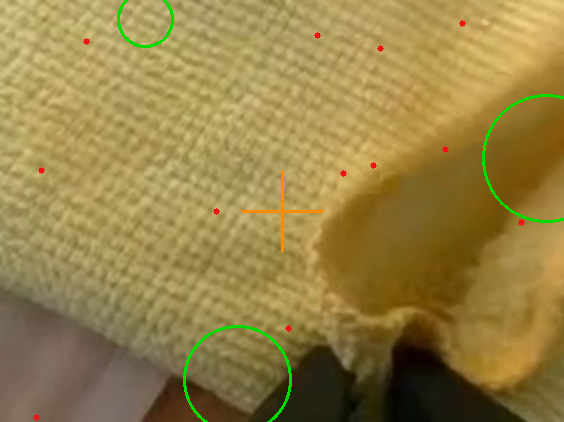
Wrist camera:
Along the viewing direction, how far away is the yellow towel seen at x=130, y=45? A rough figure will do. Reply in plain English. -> That's 0.10 m.
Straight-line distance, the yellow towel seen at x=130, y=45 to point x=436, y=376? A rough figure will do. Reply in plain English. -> 0.06 m or so.
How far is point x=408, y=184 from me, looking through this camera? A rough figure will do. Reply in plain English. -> It's roughly 0.10 m from the lens.
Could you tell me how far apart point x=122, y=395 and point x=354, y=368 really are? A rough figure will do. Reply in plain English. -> 0.03 m
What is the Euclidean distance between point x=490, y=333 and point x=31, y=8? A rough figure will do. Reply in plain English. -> Looks like 0.07 m.
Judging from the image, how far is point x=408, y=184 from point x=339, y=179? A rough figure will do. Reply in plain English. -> About 0.01 m apart.
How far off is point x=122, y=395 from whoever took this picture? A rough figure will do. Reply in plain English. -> About 0.11 m.
